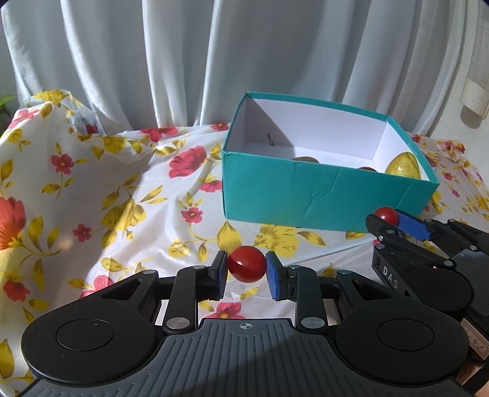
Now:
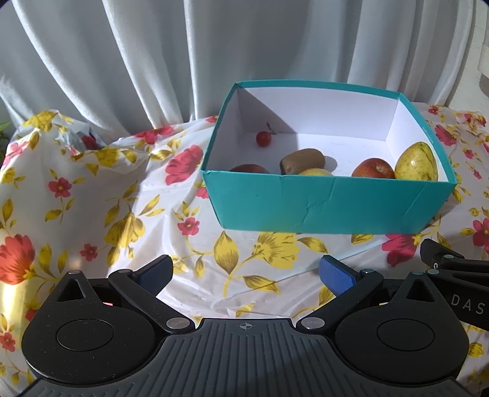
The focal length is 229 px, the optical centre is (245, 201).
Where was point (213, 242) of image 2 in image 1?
[217, 230]
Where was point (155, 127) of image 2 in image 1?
[160, 127]
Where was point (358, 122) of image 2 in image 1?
[350, 141]
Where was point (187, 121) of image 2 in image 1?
[191, 125]
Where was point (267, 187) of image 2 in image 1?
[281, 173]
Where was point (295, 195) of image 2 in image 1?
[303, 184]
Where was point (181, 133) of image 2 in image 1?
[186, 135]
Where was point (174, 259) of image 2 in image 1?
[176, 243]
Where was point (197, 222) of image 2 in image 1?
[200, 212]
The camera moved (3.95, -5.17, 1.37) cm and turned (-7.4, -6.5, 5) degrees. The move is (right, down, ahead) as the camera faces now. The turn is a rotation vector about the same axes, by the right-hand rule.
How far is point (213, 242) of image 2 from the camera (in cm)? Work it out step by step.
Same point in image 1: (217, 230)
Lens distortion: small
With the camera's turn undone = (217, 230) rotated by (7.4, 6.5, -5) degrees = (245, 201)
Parallax in y = 201 - 242 = -41 px
Pixels from centre = 201 - 201 = 0 px
Depth = (focal length * move down - pixels from centre * move ahead) / parallax = (229 * (-5.17) - 0 * 1.37) / (-41) = (-1183.93 - 0) / (-41) = -1183.93 / (-41) = 28.9 cm
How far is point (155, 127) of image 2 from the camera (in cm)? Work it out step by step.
Same point in image 1: (160, 127)
Lens distortion: too large to triangulate
Depth: about 44.3 cm
